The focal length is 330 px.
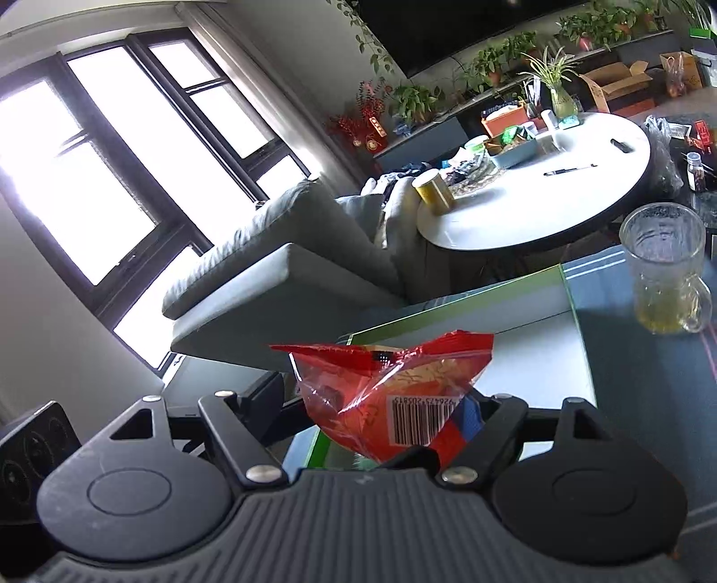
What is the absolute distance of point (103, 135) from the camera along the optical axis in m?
1.077

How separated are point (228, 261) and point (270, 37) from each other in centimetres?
236.3

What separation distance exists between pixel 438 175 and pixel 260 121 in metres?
1.806

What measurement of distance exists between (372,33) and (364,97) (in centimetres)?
51.5

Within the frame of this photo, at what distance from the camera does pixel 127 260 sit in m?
1.120

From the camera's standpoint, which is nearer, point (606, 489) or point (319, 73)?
point (606, 489)

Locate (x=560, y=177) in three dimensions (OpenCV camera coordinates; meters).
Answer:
(0.498, -0.302, 0.689)

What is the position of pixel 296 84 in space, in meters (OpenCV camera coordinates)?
(-0.506, -1.642, 2.154)

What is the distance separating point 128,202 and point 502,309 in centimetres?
157.0

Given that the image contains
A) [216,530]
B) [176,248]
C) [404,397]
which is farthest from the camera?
[176,248]

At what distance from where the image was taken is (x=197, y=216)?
1559 mm

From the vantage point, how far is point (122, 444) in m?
0.055

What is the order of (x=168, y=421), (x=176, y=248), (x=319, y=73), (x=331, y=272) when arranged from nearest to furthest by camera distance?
(x=168, y=421) < (x=331, y=272) < (x=176, y=248) < (x=319, y=73)

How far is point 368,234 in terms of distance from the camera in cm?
85.9

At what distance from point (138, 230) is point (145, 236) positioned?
0.252 feet

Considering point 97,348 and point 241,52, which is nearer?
point 97,348

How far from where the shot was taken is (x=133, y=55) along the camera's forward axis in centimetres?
128.2

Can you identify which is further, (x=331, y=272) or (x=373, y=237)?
(x=373, y=237)

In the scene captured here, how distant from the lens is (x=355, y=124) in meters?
2.221

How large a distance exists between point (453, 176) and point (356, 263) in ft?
1.682

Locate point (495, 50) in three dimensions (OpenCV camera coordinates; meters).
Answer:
(0.887, -1.643, 1.633)

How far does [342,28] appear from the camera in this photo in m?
1.834

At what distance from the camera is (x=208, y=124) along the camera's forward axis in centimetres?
168.8
